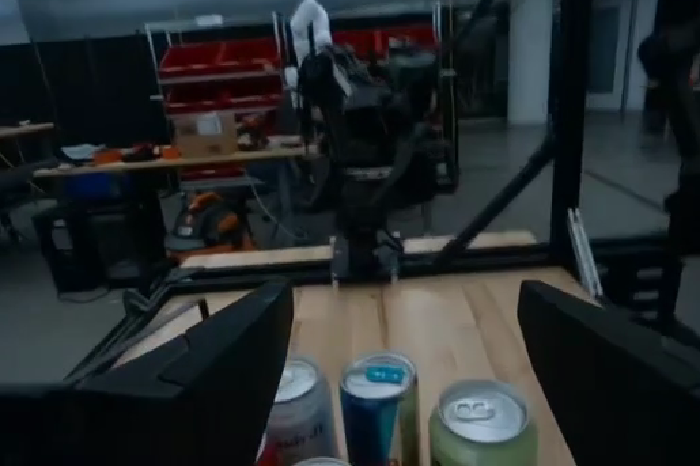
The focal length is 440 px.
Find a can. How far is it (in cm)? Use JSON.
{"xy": [381, 378], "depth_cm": 28.9}
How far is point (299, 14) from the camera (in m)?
2.643
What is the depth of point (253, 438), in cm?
8.2
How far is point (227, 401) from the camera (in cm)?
7.0
